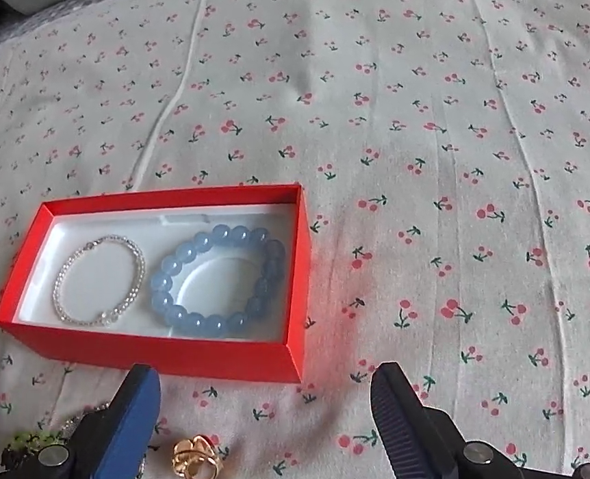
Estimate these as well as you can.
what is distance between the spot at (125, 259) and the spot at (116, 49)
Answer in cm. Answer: Looks like 31.9 cm.
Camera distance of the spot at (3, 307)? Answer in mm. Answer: 209 mm.
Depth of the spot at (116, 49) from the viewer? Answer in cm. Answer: Its depth is about 42.8 cm.
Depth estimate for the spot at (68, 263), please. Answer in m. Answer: I'd say 0.246 m.
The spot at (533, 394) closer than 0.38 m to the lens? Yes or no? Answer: yes
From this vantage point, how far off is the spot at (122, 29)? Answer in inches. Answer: The depth is 17.1 in.
